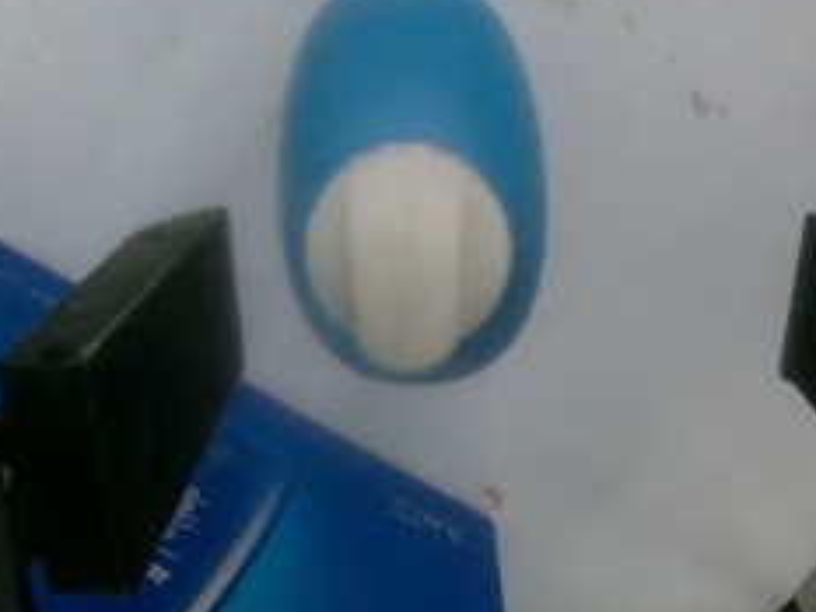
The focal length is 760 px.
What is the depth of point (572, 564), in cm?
33.6
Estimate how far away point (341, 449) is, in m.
0.32
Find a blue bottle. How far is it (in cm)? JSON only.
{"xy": [411, 145], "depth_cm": 12.3}
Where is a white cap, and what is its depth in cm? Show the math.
Location: (408, 253)
Edge pixels: (334, 176), (483, 324)
Size in pixels = sqrt((483 - 334)^2 + (324 - 176)^2) = 210 px
Actual size ≈ 3.3 cm
Depth = focal length * actual size / size in pixels = 760 * 3.3 / 210 = 11.9 cm
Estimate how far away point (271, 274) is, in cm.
31.2
